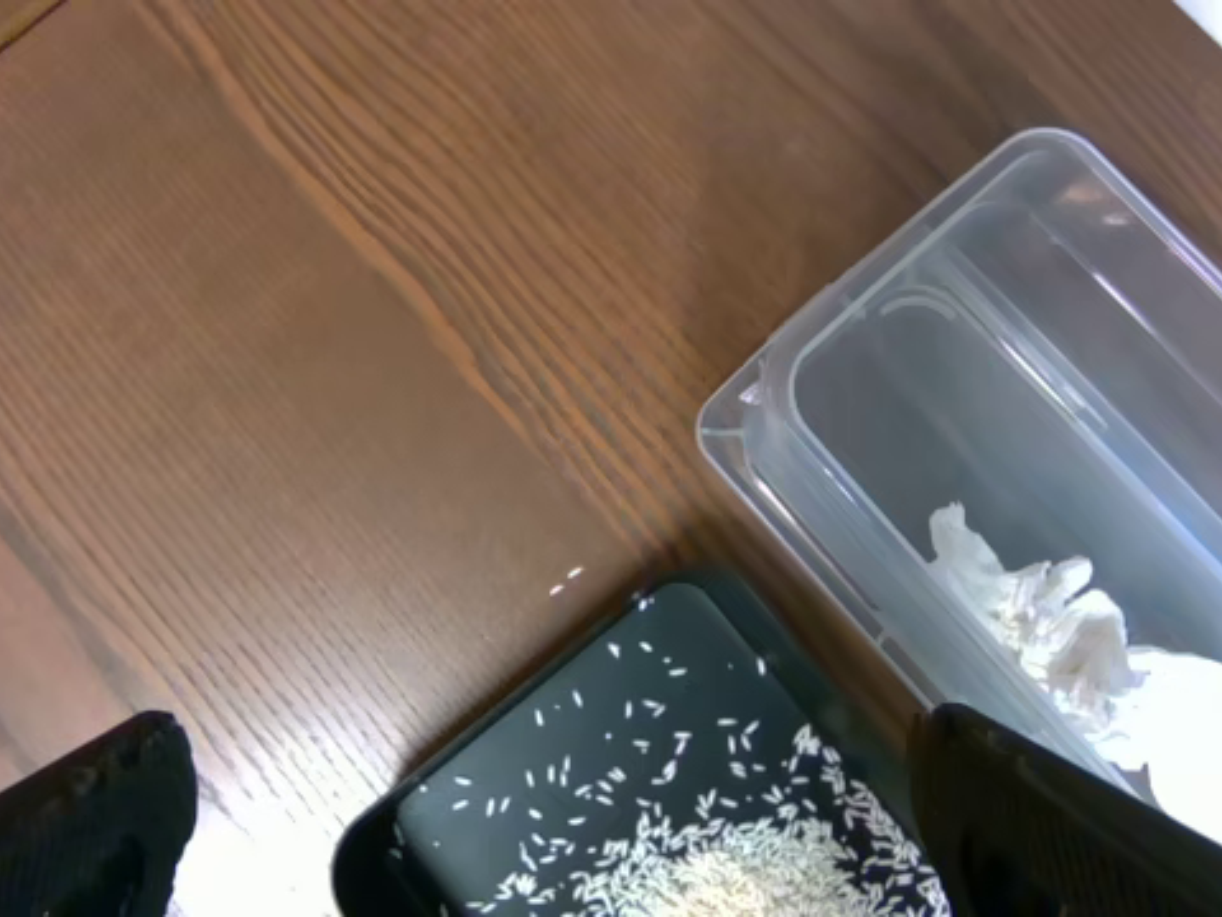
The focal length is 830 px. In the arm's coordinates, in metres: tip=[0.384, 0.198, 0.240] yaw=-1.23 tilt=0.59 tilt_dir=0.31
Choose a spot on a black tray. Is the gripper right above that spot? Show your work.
Black tray: at (696, 671)
Spot straight below the gripper: (528, 619)
Offset right in the image: about 0.068 m
Offset up in the image: about -0.020 m
Image right, in the arm's axes = (cos(yaw), sin(yaw)) = (cos(-1.23), sin(-1.23)) = (0.334, -0.942)
Image up, in the arm's axes = (-sin(yaw), cos(yaw)) = (0.942, 0.334)
Move = offset right * image right + offset up * image up = 0.068 * (0.334, -0.942) + (-0.020) * (0.942, 0.334) = (0.004, -0.071) m
New position = tip + move = (0.384, 0.198) + (0.004, -0.071) = (0.388, 0.127) m
Distance to move = sqrt(0.004^2 + (-0.071)^2) = 0.071 m
Lined up (within 0.02 m)? 0.071 >= 0.02, so no
